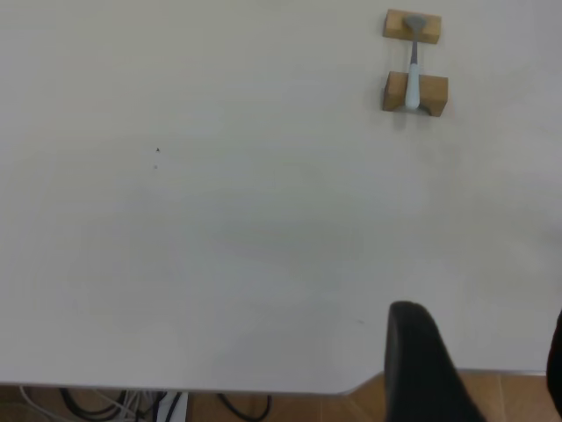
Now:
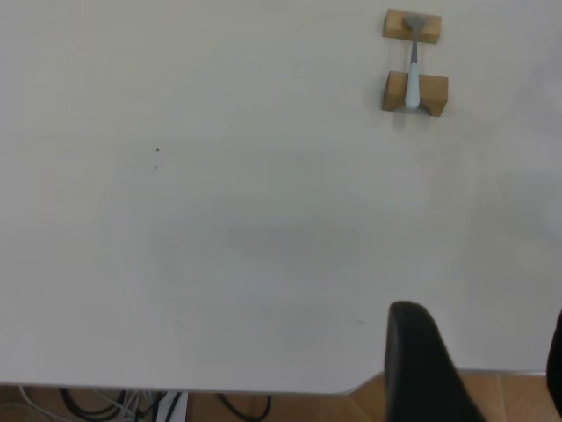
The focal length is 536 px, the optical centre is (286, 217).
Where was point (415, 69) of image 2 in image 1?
[415, 69]
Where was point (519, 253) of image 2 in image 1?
[519, 254]
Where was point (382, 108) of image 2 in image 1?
[382, 108]
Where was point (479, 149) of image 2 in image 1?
[478, 150]
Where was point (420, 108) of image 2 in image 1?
[420, 108]
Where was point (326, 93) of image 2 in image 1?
[325, 93]
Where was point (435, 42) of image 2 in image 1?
[435, 42]
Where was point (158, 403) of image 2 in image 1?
[158, 404]
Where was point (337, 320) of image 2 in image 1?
[336, 320]
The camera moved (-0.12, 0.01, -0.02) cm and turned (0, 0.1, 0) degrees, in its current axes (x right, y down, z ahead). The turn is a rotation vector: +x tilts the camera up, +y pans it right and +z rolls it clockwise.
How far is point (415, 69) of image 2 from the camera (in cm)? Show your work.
Same point in image 1: (415, 69)
Lens distortion: small
With the camera's turn undone = (415, 69) rotated by (0, -0.1, 0) degrees = (414, 69)
Shift in x = 414 − 415 = -1 px, too small to triangulate
Depth by eye ≈ 56.4 cm
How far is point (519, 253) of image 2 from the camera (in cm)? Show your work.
Same point in image 1: (519, 254)
Lens distortion: small
With the camera's turn undone = (519, 254) rotated by (0, -0.1, 0) degrees = (518, 254)
Shift in x = 518 − 519 = -1 px, too small to triangulate
Depth by eye ≈ 51.2 cm
